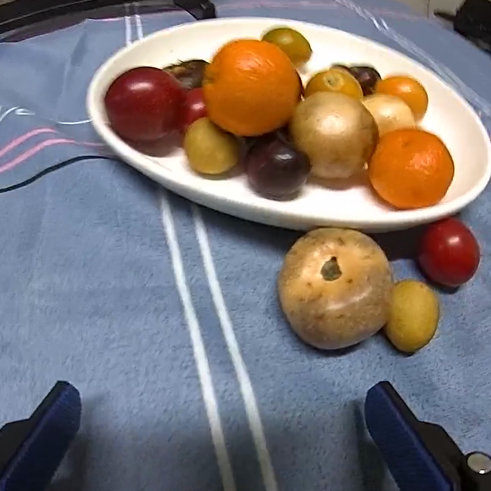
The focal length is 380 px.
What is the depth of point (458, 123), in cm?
20.8
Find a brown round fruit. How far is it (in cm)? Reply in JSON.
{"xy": [335, 276], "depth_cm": 12.5}
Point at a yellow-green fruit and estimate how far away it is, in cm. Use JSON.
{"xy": [413, 323], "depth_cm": 12.4}
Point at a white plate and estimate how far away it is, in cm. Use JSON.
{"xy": [192, 41], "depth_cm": 26.2}
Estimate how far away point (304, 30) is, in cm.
27.5
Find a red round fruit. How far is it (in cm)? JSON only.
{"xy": [144, 102], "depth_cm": 16.0}
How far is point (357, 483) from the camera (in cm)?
10.8
